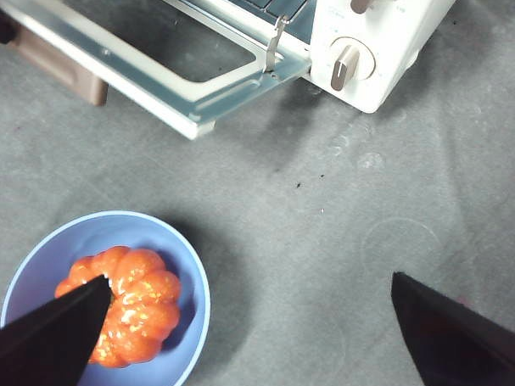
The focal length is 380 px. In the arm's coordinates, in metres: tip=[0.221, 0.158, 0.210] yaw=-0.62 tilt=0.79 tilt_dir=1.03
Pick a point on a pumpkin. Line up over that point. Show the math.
Pumpkin: pixel (142, 316)
Going straight down, the gripper lands at: (267, 331)
Error right in the image ~ -0.077 m
Error up in the image ~ 0.005 m
Image right, in the arm's axes = (cos(yaw), sin(yaw)) = (cos(-0.62), sin(-0.62)) = (0.814, -0.581)
Image up, in the arm's axes = (-sin(yaw), cos(yaw)) = (0.581, 0.814)
Move = error right * image right + error up * image up = -0.077 * (0.814, -0.581) + 0.005 * (0.581, 0.814) = (-0.060, 0.049) m
Goal = tip + move = (0.221, 0.158) + (-0.060, 0.049) = (0.161, 0.207) m
Distance to move = sqrt((-0.060)**2 + 0.049**2) = 0.077 m
Lined up to begin with (within 0.02 m)? 0.077 >= 0.02, so no
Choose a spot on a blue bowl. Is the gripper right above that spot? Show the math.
Blue bowl: pixel (153, 379)
Going straight down, the gripper lands at: (267, 331)
Error right in the image ~ -0.078 m
Error up in the image ~ -0.032 m
Image right, in the arm's axes = (cos(yaw), sin(yaw)) = (cos(-0.62), sin(-0.62)) = (0.814, -0.581)
Image up, in the arm's axes = (-sin(yaw), cos(yaw)) = (0.581, 0.814)
Move = error right * image right + error up * image up = -0.078 * (0.814, -0.581) + (-0.032) * (0.581, 0.814) = (-0.082, 0.019) m
Goal = tip + move = (0.221, 0.158) + (-0.082, 0.019) = (0.139, 0.177) m
Distance to move = sqrt((-0.082)**2 + 0.019**2) = 0.084 m
Lined up (within 0.02 m)? 0.084 >= 0.02, so no
